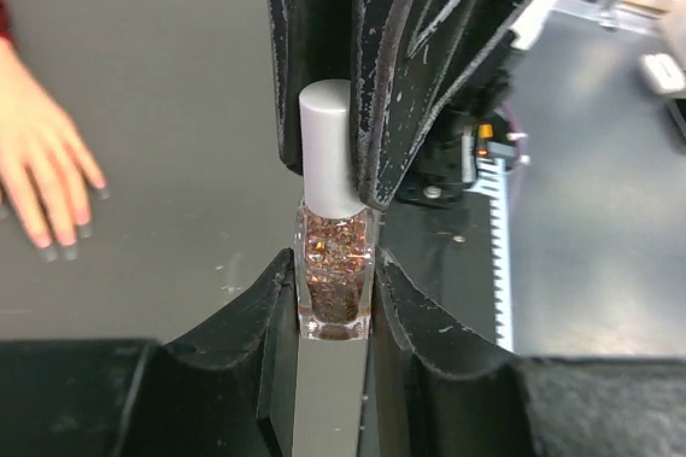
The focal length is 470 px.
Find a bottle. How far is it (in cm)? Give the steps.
Location: (335, 235)
Endpoints: (332, 339), (340, 79)
Size in pixels = √((340 − 332)² + (339 − 79)²) = 260 px
Real size ≈ 6.8 cm
Depth = focal length × real size ÷ size in pixels = 470 × 6.8 ÷ 260 = 12.3 cm
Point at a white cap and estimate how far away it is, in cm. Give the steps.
Location: (324, 99)
Endpoints: (320, 81), (336, 217)
Size in pixels = √((336 − 320)² + (217 − 81)²) = 137 px
Real size ≈ 3.2 cm
Depth = focal length × real size ÷ size in pixels = 470 × 3.2 ÷ 137 = 11.0 cm
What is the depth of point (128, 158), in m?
0.427
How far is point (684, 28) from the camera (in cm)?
64.1
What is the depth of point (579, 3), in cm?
67.5
